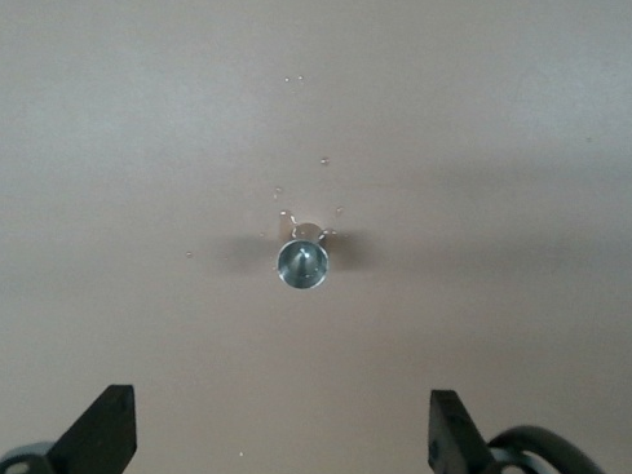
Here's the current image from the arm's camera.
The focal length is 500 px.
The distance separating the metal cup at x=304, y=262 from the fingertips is 13.5 inches.
